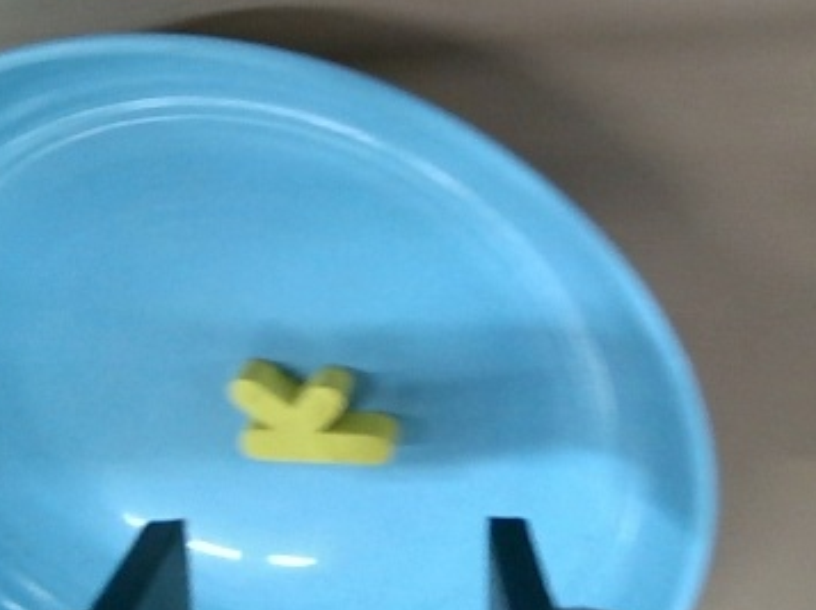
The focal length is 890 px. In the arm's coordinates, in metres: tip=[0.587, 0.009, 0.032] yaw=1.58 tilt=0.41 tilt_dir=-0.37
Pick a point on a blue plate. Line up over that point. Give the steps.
Blue plate: pixel (28, 275)
Going straight down, the gripper lands at: (363, 465)
Gap right in the image: about -0.071 m
Gap up in the image: about 0.039 m
Image right, in the arm's axes = (cos(yaw), sin(yaw)) = (cos(1.58), sin(1.58)) = (-0.009, 1.000)
Image up, in the arm's axes = (-sin(yaw), cos(yaw)) = (-1.000, -0.009)
Move = gap right * image right + gap up * image up = -0.071 * (-0.009, 1.000) + 0.039 * (-1.000, -0.009) = (-0.038, -0.071) m
Goal = tip + move = (0.587, 0.009) + (-0.038, -0.071) = (0.549, -0.062) m
Length of the move = sqrt((-0.038)^2 + (-0.071)^2) = 0.081 m
Lined up to begin with (within 0.02 m)? 0.081 >= 0.02, so no
